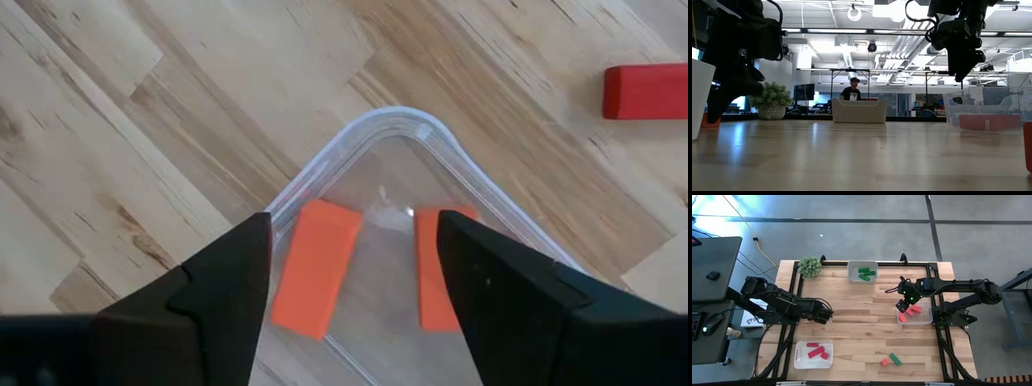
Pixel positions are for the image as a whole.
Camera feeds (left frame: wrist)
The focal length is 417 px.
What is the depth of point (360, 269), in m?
0.234
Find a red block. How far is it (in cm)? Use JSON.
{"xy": [664, 92], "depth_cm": 18.4}
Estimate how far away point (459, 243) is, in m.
0.091
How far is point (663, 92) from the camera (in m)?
0.184
